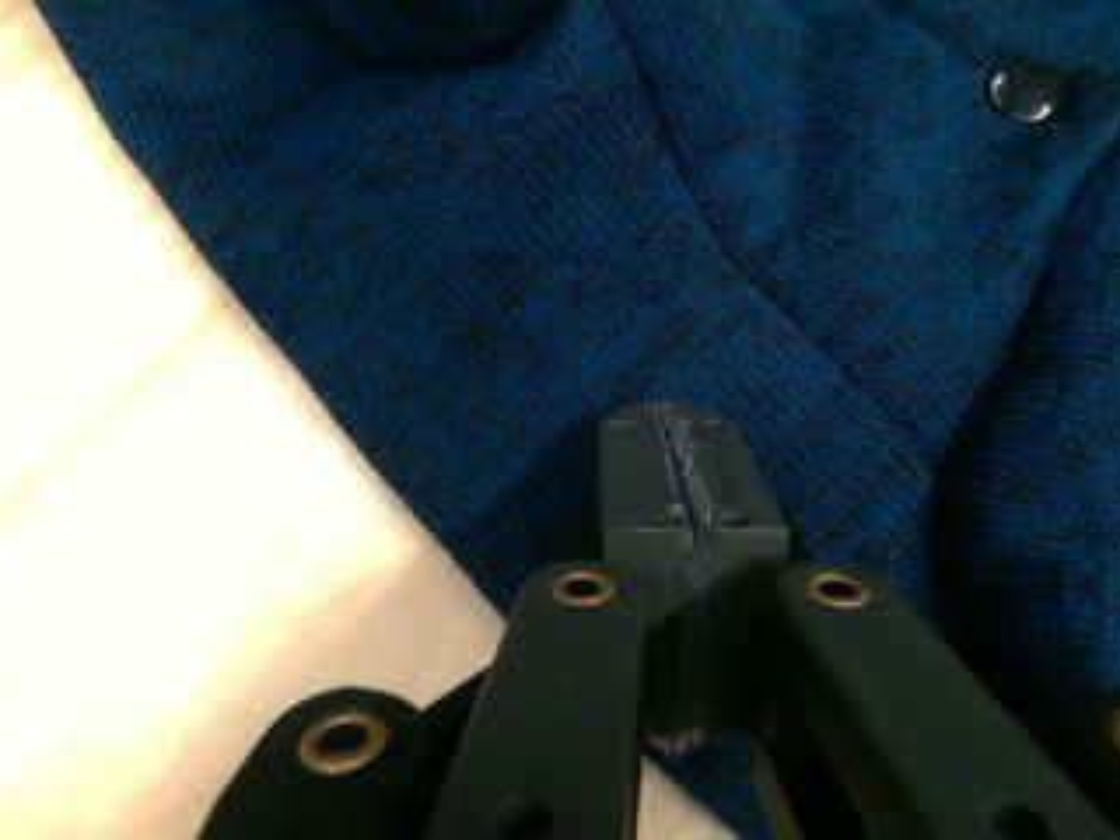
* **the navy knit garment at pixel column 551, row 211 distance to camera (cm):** 12.3
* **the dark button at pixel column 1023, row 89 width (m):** 0.013
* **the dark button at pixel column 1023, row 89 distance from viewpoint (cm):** 13.7
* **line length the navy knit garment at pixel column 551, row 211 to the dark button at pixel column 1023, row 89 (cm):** 9.0
